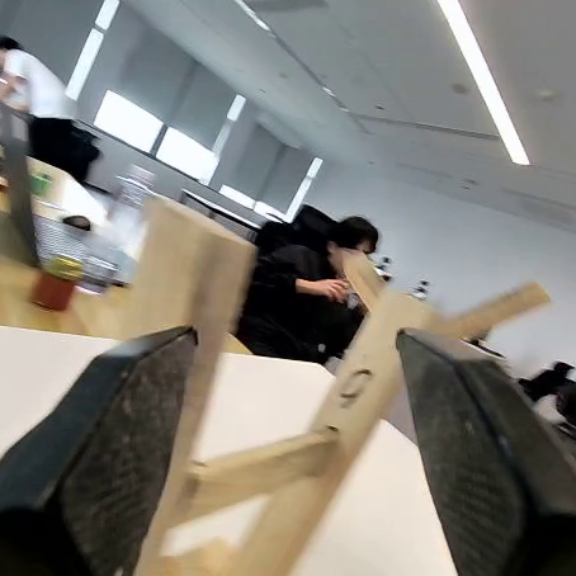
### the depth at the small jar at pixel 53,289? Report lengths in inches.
20.1 in.

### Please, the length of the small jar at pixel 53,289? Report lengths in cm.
7.3 cm.

